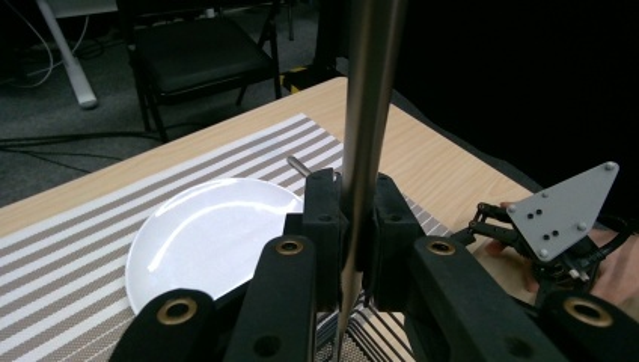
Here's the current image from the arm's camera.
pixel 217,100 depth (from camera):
1587mm
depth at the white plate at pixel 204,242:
354mm
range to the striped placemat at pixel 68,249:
338mm
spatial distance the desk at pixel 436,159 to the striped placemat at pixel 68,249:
473mm
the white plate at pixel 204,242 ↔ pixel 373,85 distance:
332mm
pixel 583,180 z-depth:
250mm
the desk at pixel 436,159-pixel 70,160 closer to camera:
the desk at pixel 436,159
